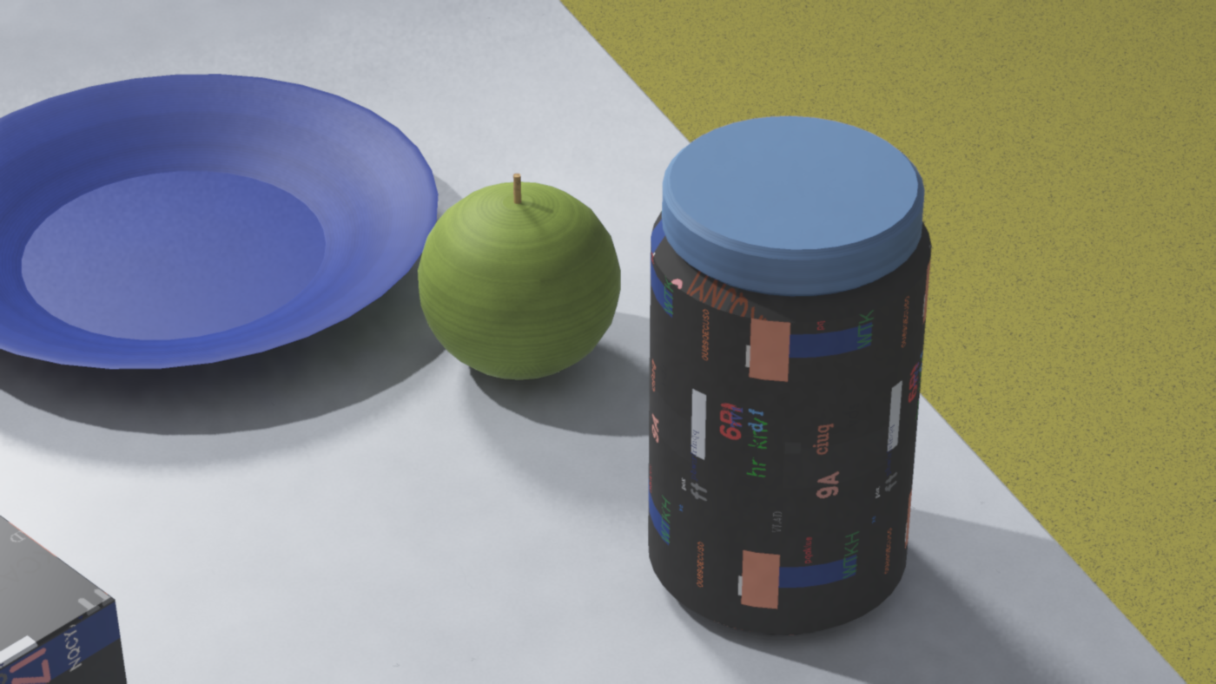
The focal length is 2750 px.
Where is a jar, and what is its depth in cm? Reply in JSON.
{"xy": [785, 372], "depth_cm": 73.9}
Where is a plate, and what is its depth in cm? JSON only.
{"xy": [199, 219], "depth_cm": 97.6}
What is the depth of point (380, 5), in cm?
111.0
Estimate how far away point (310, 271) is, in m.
0.949
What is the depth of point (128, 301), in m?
0.934
